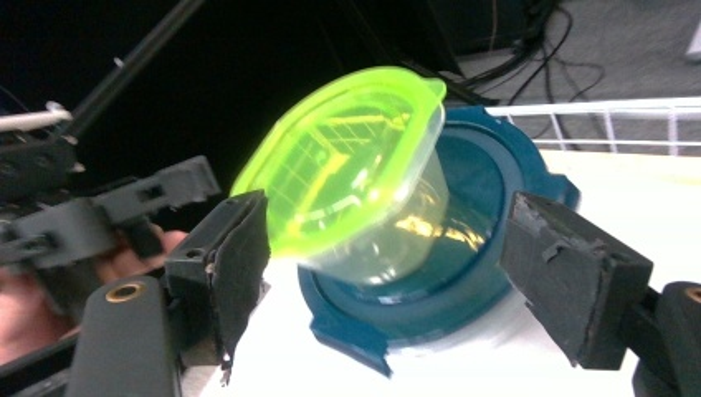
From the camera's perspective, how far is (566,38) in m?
1.588

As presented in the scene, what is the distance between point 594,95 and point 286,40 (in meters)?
1.158

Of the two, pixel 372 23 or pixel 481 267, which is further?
pixel 372 23

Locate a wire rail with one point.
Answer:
(596, 106)

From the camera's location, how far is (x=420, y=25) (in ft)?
4.366

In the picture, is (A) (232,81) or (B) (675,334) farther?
(A) (232,81)

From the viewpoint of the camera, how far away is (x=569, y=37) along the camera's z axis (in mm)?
1578

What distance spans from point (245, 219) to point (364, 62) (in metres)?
1.462

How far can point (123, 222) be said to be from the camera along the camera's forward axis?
21.6cm

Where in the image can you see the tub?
(364, 191)

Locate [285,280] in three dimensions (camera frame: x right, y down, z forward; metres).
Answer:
(-0.113, 0.144, 0.638)

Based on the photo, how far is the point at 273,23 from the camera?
1.197m

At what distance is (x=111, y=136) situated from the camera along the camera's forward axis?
94.8 centimetres

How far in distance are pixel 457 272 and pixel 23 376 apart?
15.6 cm

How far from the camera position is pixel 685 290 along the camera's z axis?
61 mm

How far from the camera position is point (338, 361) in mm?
480

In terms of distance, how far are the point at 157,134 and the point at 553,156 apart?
993 millimetres

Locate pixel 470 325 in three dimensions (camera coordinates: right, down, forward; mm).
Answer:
(55, 57, 163)

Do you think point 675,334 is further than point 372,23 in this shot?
No
